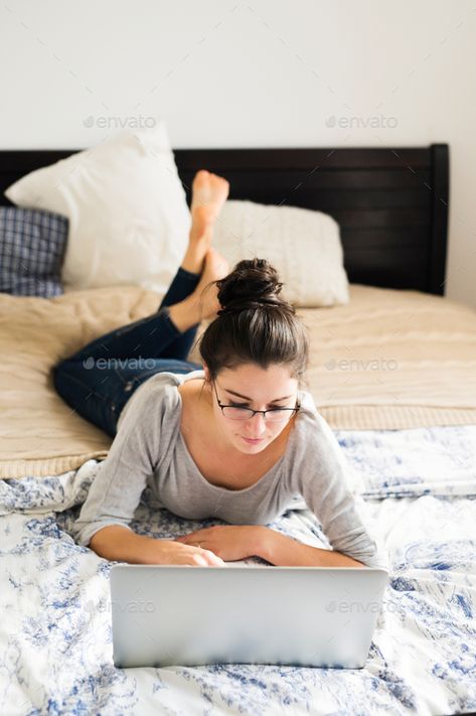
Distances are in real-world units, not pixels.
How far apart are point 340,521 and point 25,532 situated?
1.75 feet

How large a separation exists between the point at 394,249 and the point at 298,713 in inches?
92.4

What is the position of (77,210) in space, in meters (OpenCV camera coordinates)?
(-0.51, -0.46, 2.74)

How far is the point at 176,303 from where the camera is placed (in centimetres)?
214

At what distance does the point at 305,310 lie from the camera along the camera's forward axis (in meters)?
2.79

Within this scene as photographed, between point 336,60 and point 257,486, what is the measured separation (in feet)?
6.52

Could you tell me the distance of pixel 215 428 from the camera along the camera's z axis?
4.88 ft

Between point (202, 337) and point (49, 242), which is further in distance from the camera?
point (49, 242)

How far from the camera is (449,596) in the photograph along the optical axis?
4.36 ft

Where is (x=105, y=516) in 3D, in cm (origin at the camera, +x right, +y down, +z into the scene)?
(-22, 26, 143)

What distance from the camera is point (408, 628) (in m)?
1.27

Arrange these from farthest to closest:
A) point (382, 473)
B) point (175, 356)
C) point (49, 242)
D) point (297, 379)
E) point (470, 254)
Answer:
point (470, 254), point (49, 242), point (175, 356), point (382, 473), point (297, 379)

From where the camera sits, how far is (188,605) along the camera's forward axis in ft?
3.51

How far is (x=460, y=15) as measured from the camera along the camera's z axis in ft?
9.98

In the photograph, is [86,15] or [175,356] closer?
[175,356]

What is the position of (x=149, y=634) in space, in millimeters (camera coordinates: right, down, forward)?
(-112, 351, 1097)

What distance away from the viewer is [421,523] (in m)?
1.57

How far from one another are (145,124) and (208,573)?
217 cm

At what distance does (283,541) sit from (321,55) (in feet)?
6.81

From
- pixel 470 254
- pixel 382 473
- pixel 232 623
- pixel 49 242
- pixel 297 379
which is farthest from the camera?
pixel 470 254

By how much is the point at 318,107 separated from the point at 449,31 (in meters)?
0.53

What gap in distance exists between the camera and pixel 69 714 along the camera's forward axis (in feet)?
3.40

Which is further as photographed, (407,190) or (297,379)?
(407,190)
